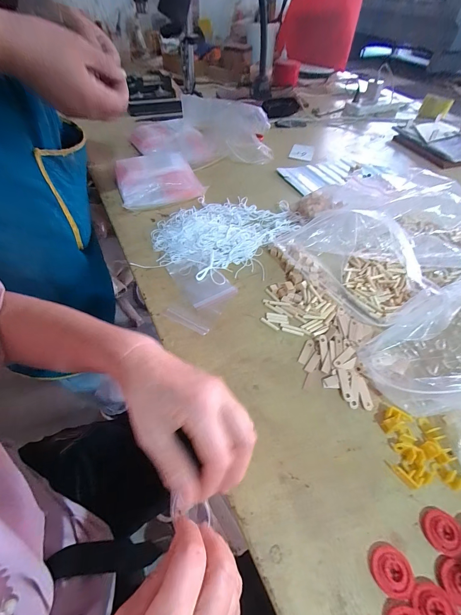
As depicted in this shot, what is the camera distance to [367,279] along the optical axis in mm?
451

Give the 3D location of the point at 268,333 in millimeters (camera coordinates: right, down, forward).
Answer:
(53, 36, 396)

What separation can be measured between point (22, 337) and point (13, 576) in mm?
203

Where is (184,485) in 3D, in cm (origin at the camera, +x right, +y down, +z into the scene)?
(-3.3, 13.0, 20.9)

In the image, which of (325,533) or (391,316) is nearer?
(325,533)

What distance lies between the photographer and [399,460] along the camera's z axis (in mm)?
298

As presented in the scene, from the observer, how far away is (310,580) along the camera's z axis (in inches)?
9.39

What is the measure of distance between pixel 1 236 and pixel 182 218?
0.278m

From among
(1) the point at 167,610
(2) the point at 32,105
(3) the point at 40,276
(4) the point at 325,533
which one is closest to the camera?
(1) the point at 167,610

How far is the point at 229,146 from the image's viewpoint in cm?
70.9

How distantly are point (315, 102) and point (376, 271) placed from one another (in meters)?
1.056

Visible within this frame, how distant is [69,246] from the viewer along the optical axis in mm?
462

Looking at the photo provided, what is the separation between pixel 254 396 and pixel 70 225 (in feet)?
1.250

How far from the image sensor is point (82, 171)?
0.475 meters

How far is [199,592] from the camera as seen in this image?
180mm

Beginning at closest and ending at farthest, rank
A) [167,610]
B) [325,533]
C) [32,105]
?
[167,610] < [325,533] < [32,105]

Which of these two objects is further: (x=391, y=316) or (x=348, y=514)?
(x=391, y=316)

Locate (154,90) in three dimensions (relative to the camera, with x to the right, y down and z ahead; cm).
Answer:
(-23.3, -66.5, 87.8)

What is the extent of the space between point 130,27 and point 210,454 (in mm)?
1397

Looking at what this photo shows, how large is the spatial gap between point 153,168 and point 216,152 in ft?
0.571

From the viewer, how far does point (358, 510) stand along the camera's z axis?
27.2cm

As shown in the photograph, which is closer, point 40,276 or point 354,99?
point 40,276

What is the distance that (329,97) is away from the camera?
1179mm
